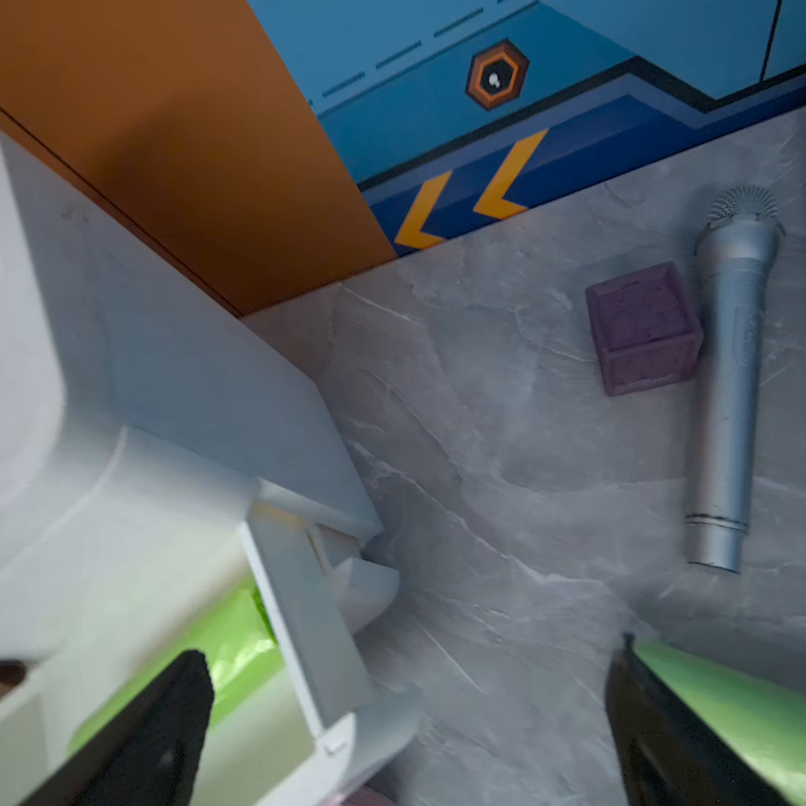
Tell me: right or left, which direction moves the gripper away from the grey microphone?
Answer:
left
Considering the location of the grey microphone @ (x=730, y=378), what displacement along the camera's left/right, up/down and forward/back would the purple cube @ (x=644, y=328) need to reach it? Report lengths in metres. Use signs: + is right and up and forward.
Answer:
0.044, -0.030, -0.014
